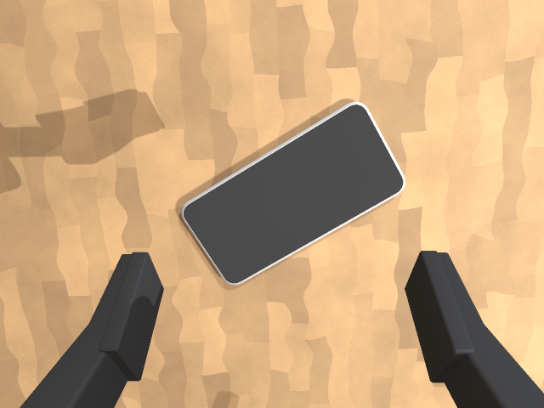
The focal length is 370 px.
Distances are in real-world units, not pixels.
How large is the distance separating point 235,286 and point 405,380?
15.7 centimetres

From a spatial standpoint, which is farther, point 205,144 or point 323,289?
point 323,289

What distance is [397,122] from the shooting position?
254 millimetres

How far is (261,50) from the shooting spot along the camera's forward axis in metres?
0.246

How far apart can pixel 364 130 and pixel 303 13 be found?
86 mm

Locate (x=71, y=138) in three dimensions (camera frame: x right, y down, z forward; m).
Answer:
(-0.141, -0.046, 0.259)

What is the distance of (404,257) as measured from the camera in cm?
27.4

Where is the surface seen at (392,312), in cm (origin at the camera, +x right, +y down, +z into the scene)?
(9.2, 8.3, 28.3)

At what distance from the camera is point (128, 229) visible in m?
0.272

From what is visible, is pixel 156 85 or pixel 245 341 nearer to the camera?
pixel 156 85

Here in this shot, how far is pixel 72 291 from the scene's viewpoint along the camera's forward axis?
11.16 inches

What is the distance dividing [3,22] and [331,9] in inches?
8.52

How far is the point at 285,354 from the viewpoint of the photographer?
29.2 cm

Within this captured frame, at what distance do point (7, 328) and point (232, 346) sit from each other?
0.178 m

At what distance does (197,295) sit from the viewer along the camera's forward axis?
28.3 cm

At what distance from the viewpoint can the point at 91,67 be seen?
9.83 inches
